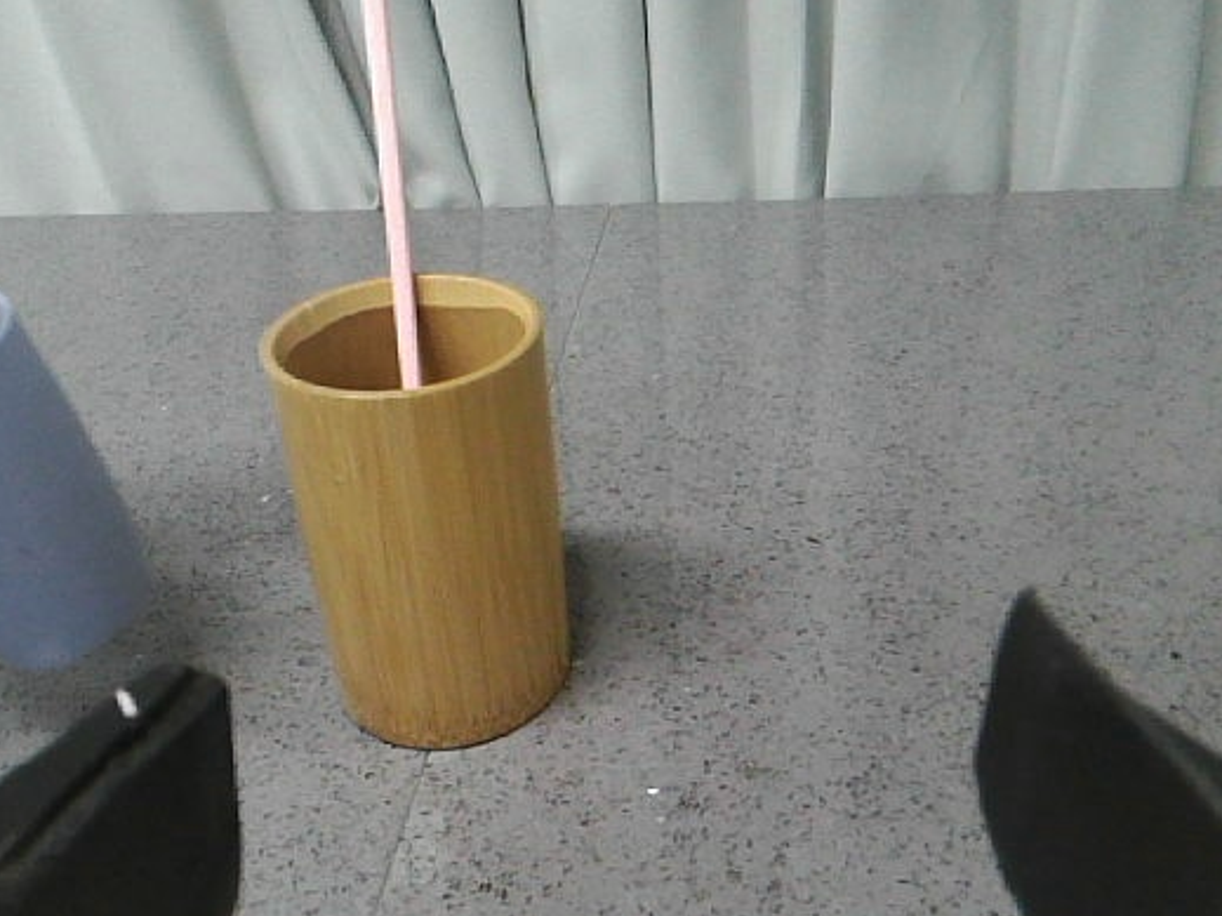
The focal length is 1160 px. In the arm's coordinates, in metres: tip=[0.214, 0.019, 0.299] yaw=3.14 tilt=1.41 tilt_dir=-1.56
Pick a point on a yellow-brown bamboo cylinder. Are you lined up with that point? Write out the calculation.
Yellow-brown bamboo cylinder: at (424, 488)
Spot straight below the gripper: below the image
Error right in the image ≈ -0.055 m
Error up in the image ≈ 0.182 m
Image right, in the arm's axes = (cos(yaw), sin(yaw)) = (cos(3.14), sin(3.14)) = (-1.000, 0.002)
Image up, in the arm's axes = (-sin(yaw), cos(yaw)) = (-0.002, -1.000)
Move = error right * image right + error up * image up = -0.055 * (-1.000, 0.002) + 0.182 * (-0.002, -1.000) = (0.055, -0.182) m
New position = tip + move = (0.214, 0.019) + (0.055, -0.182) = (0.269, -0.163) m
Distance to move = sqrt(0.055^2 + (-0.182)^2) = 0.190 m
Lined up (within 0.02 m)? 0.190 >= 0.02, so no
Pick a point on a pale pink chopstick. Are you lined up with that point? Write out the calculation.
Pale pink chopstick: at (377, 24)
Spot straight below the gripper: below the image
Error right in the image ≈ -0.056 m
Error up in the image ≈ 0.254 m
Image right, in the arm's axes = (cos(yaw), sin(yaw)) = (cos(3.14), sin(3.14)) = (-1.000, 0.002)
Image up, in the arm's axes = (-sin(yaw), cos(yaw)) = (-0.002, -1.000)
Move = error right * image right + error up * image up = -0.056 * (-1.000, 0.002) + 0.254 * (-0.002, -1.000) = (0.055, -0.254) m
New position = tip + move = (0.214, 0.019) + (0.055, -0.254) = (0.269, -0.235) m
Distance to move = sqrt(0.055^2 + (-0.254)^2) = 0.260 m
Lined up (within 0.02 m)? 0.260 >= 0.02, so no
